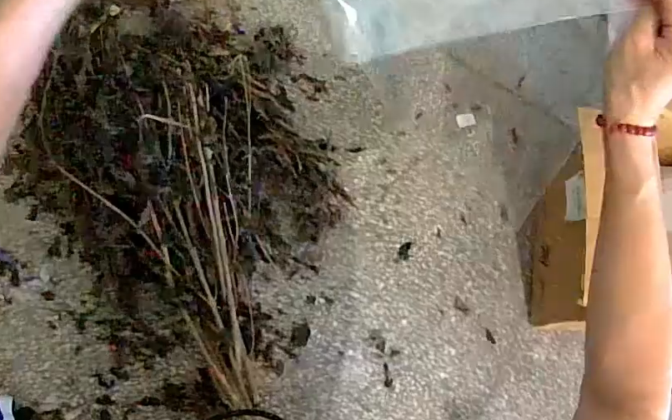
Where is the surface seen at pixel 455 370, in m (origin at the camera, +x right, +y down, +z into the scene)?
(0.166, 0.221, 0.672)

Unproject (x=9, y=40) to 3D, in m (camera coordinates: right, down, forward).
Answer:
(-0.176, -0.090, 0.226)

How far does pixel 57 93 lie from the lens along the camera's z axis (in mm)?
512

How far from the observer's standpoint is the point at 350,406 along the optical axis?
0.626 meters

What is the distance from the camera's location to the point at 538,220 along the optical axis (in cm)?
72.6

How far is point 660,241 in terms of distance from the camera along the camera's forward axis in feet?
1.026

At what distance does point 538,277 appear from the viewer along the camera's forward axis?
2.354 feet

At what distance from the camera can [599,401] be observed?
12.47 inches

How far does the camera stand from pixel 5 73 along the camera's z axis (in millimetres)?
231

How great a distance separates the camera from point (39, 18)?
23.4 cm

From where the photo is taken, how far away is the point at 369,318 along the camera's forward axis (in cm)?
66.1
